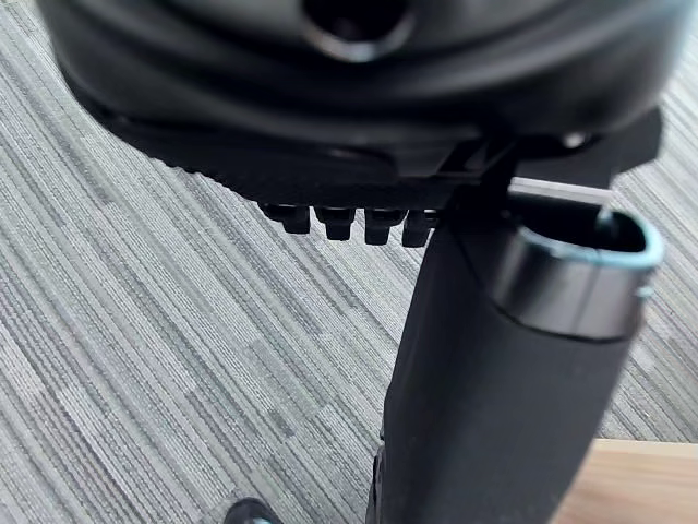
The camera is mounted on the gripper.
Question: Find which of point (533, 321) and point (64, 469) lies farther from the camera. Tell me briefly.
Answer: That's point (64, 469).

Question: I'm checking: point (680, 275) further than 160 cm from the camera? Yes or no?
Answer: No

Question: From the viewpoint of this shot, is point (171, 95) under 10 cm away? Yes or no?
Answer: Yes

Question: Give the depth of point (354, 430) relative to the camera. (in centimetres) Tell me briefly.
Answer: Around 50.3 cm.

Question: Determine whether point (94, 366) is located at a distance greater than 20 cm from the camera. Yes or no?
Answer: Yes

Question: How far off is point (94, 366) from point (599, 147) in centimetres? Tell me briefly.
Answer: ~58.5 cm

Question: What is the depth value of point (599, 147) in centimetres? Tell me briefly.
Answer: 4.7 cm.

Question: Distance from point (64, 469) to point (533, 321) in centimetres? Tell me briefly.
Answer: ~58.7 cm

